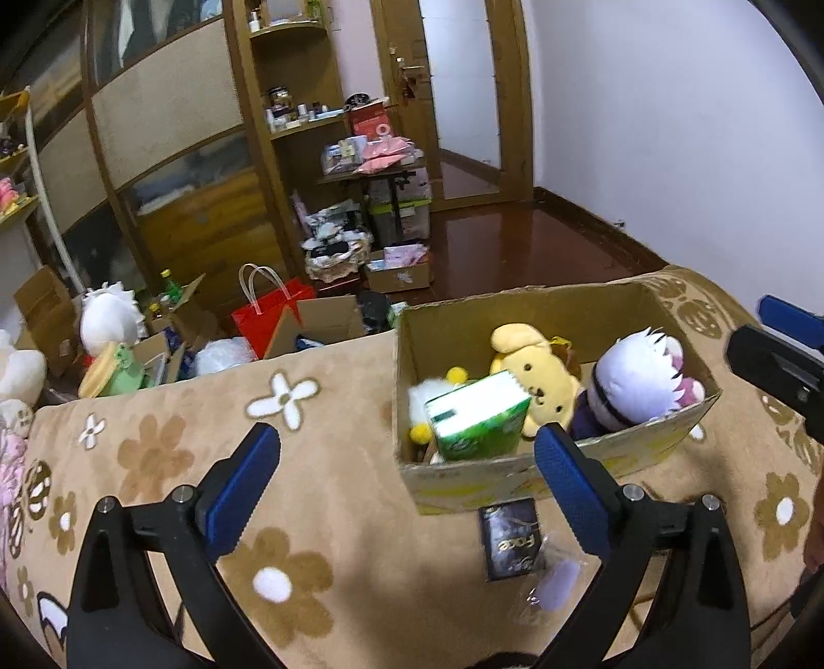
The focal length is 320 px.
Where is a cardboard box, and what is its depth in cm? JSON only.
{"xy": [330, 319], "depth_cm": 81.8}
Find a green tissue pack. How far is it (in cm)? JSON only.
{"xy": [476, 421], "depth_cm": 15.3}
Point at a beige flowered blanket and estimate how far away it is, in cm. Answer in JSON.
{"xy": [336, 567], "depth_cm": 20.4}
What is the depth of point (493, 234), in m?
1.620
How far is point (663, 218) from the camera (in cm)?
100.5
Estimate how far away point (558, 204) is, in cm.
174.6
